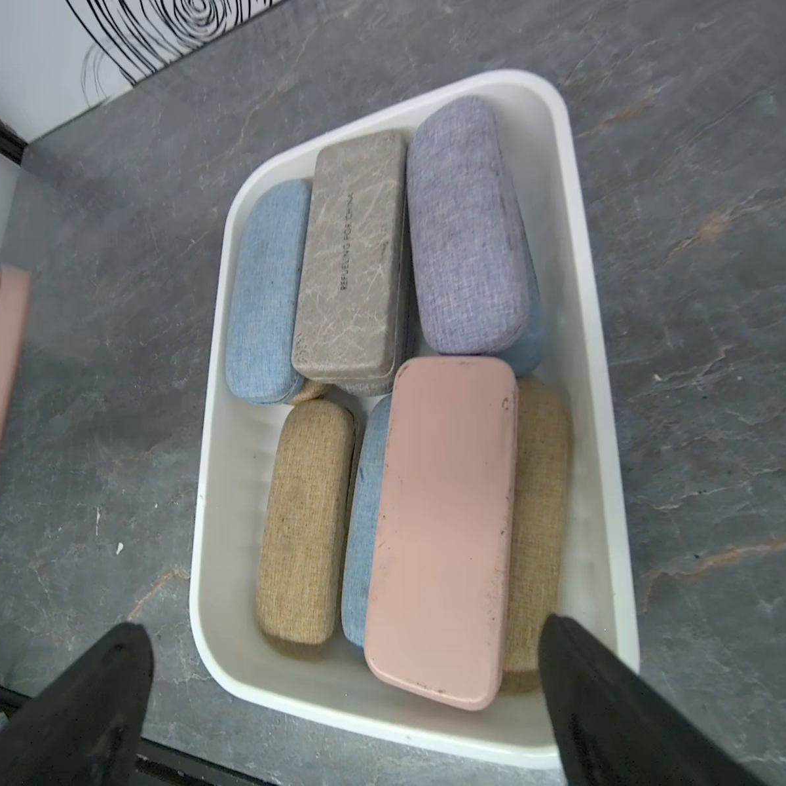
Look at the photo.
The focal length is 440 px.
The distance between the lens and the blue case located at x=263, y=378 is 11.7 in.
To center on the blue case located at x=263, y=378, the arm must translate left.
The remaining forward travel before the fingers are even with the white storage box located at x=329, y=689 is 3.6 in.
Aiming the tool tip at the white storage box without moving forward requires 0.4 in left and 6.6 in down.
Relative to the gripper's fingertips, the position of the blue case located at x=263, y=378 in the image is higher.
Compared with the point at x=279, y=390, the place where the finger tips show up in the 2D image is lower.
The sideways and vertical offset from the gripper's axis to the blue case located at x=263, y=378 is 2.3 in left and 1.5 in down.
